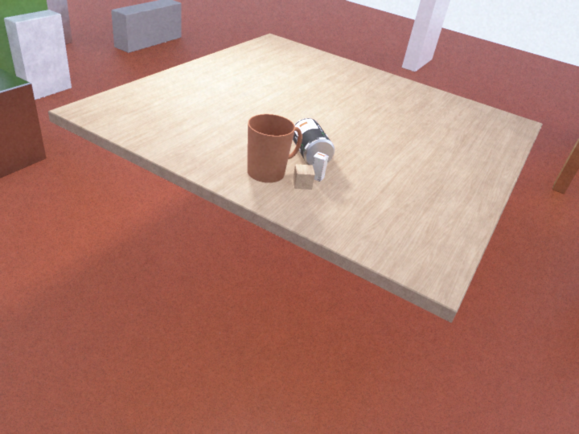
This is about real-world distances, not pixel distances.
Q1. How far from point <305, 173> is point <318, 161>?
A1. approx. 46 mm

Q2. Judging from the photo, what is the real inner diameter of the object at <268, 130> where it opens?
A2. approx. 95 mm

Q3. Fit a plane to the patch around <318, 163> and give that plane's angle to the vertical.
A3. approx. 0°

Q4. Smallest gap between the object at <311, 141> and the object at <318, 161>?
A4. approx. 22 mm

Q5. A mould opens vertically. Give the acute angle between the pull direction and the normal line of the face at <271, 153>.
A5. approx. 86°

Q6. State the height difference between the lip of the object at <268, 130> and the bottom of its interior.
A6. approx. 116 mm

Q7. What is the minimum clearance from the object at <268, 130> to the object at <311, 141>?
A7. approx. 9 mm

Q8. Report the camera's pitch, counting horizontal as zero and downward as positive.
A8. approx. 37°

